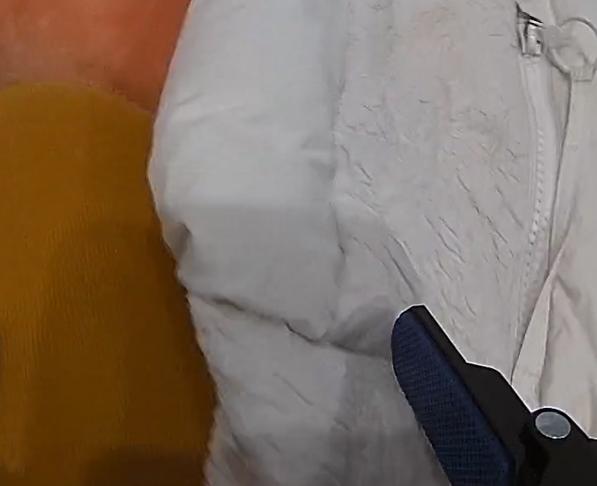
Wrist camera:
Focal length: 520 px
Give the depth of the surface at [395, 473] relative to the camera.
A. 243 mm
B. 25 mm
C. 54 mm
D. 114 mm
D. 114 mm
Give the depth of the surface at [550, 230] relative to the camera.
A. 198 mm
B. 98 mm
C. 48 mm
A. 198 mm
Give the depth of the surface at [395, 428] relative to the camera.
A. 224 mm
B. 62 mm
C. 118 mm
C. 118 mm
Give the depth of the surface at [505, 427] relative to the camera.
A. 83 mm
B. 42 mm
A. 83 mm
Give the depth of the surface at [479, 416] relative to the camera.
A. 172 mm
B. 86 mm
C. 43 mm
B. 86 mm
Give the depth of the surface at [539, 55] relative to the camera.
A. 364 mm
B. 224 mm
B. 224 mm
